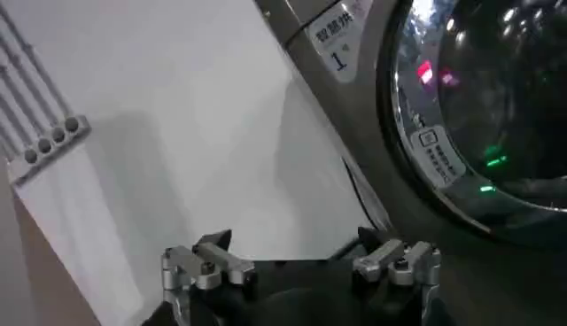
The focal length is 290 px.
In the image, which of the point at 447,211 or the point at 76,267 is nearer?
the point at 447,211

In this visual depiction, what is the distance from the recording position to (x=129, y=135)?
54.34 inches

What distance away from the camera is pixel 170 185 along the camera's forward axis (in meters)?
1.375

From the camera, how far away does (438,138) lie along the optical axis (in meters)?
0.473

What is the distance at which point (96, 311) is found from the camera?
4.856ft

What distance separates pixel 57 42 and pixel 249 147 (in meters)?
1.057

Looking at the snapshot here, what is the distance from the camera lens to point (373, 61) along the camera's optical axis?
50.1 centimetres

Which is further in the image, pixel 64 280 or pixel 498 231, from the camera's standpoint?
pixel 64 280

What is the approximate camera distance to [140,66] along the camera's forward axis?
4.417 feet

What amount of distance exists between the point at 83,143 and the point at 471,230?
160.4 cm

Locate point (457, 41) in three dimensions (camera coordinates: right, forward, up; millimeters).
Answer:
(281, 470, 204)

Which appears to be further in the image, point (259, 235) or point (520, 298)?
point (259, 235)

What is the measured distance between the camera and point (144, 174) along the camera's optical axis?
1387 mm

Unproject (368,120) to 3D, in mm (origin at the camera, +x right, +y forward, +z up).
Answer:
(148, 518, 81)

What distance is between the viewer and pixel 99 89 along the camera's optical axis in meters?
1.378

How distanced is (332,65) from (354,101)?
75 millimetres

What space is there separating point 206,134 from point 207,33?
44.8 centimetres

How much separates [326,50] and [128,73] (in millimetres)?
1189

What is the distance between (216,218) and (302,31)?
1030mm

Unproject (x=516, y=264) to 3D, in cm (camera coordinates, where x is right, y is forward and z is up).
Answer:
(40.1, 50.0, -16.8)

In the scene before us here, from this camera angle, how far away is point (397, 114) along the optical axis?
1.581 ft
